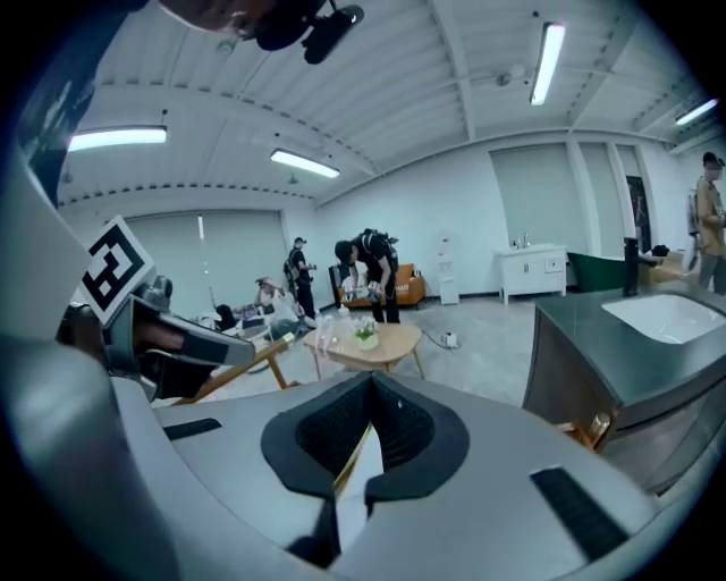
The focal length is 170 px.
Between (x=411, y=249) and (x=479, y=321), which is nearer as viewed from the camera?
(x=479, y=321)

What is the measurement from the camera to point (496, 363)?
1.15 metres

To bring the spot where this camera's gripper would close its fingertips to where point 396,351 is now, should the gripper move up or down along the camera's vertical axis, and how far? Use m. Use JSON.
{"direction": "down", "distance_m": 0.291}

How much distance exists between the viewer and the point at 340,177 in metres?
3.27

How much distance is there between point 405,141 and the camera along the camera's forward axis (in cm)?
229.0

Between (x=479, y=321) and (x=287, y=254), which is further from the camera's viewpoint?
(x=287, y=254)

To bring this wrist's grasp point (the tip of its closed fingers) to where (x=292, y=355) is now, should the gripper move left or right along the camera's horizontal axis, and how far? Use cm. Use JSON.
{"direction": "left", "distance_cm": 104.3}

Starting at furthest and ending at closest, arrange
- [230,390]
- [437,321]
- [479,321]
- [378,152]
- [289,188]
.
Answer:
[289,188] → [378,152] → [437,321] → [479,321] → [230,390]

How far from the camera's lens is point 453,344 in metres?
1.55

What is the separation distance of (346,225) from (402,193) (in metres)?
1.45

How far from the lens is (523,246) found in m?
2.13

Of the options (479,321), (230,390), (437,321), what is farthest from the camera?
(437,321)

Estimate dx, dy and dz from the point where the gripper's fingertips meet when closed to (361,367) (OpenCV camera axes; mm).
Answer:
(-53, 415, 883)

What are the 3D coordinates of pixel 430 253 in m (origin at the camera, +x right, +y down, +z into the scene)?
(1.079, -0.662, 3.012)

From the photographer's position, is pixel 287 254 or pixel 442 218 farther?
pixel 287 254

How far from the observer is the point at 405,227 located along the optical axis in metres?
3.13

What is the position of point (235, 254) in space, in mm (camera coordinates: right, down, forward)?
(-2602, -674, 2762)

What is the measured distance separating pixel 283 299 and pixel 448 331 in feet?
7.63

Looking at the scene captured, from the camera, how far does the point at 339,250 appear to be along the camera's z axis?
146.6 cm

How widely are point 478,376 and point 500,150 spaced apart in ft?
11.01

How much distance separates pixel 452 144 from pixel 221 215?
4.27m

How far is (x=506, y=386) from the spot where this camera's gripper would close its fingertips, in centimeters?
136.4

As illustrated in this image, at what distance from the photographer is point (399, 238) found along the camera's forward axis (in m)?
3.25

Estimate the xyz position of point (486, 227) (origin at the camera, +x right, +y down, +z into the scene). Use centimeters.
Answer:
(186.7, -101.7, 241.2)

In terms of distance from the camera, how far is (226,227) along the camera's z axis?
258.9 centimetres

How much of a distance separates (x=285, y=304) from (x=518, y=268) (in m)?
3.43

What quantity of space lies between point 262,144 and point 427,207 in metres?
2.74
